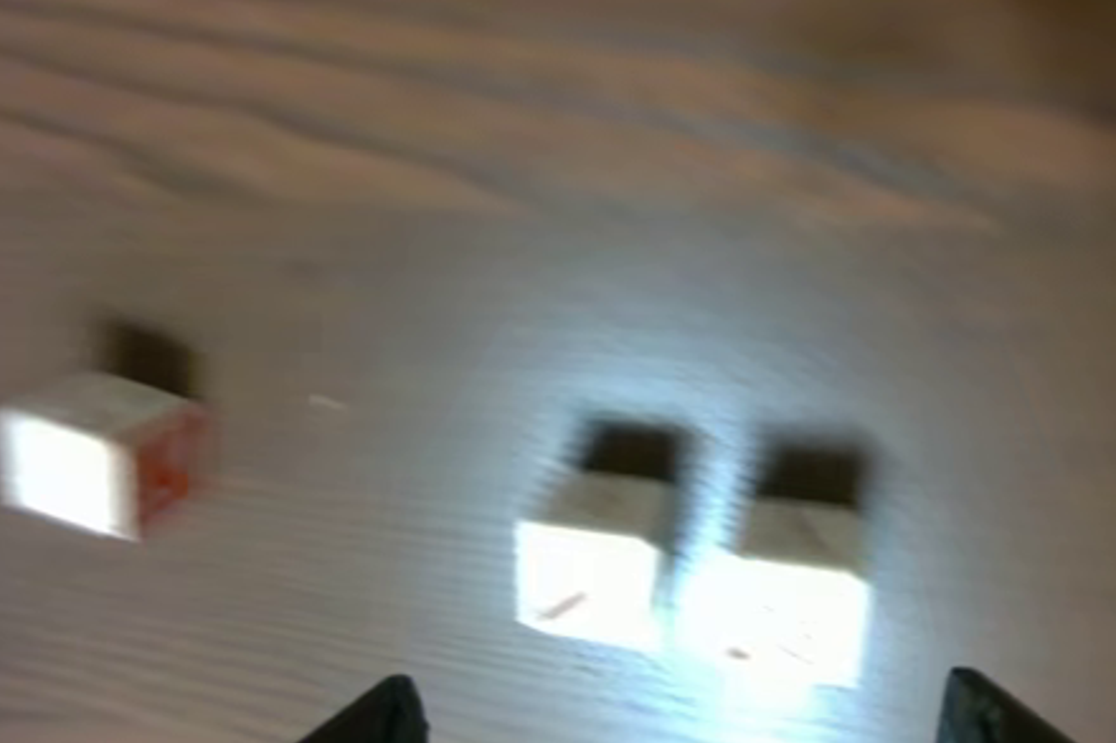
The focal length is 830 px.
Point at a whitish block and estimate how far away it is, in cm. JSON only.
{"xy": [97, 439], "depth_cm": 20.1}
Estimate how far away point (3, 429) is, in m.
0.244
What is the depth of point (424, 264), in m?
0.197
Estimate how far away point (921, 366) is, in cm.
18.2
